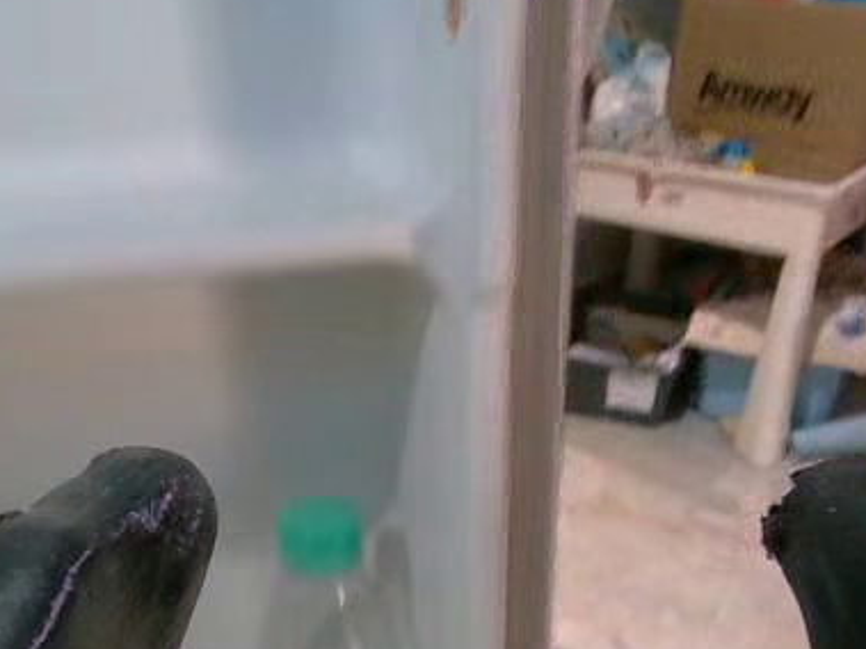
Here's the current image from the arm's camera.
1. how wide would u say the green cap is
I need it in cm. Digits only.
3.1
2. From this vantage point, how far off is the green cap? I need it in cm. Digits only.
33.6
